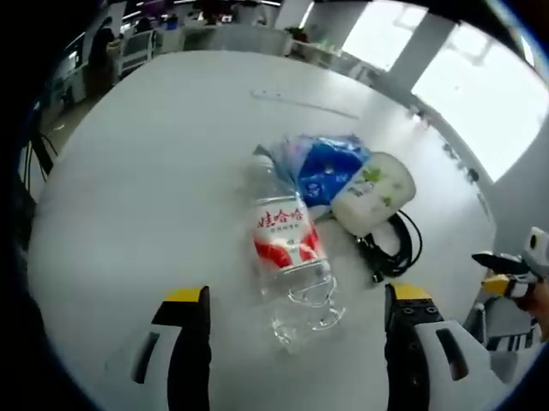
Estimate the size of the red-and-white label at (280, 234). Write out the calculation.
True size: about 4.3 cm
Edge pixels: (254, 242), (313, 225)
Size in pixels = sqrt((313 - 254)^2 + (242 - 225)^2) = 61 px
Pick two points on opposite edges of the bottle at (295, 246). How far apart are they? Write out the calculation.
True size: about 4.5 cm
Edge pixels: (255, 259), (318, 240)
Size in pixels = sqrt((318 - 255)^2 + (259 - 240)^2) = 66 px
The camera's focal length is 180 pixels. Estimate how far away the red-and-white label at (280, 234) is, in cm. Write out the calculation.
Distance = focal length * true size / size in pixels = 180 * 4.3 / 61 = 12.7 cm
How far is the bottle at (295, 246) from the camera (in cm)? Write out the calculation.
Distance = focal length * true size / size in pixels = 180 * 4.5 / 66 = 12.3 cm
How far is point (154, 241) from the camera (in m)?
0.134
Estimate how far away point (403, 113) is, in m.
0.845
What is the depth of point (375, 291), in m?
0.179
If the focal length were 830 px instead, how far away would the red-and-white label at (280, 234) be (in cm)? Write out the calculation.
Distance = focal length * true size / size in pixels = 830 * 4.3 / 61 = 58.5 cm
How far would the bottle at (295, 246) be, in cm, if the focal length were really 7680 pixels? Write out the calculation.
Distance = focal length * true size / size in pixels = 7680 * 4.5 / 66 = 523.6 cm
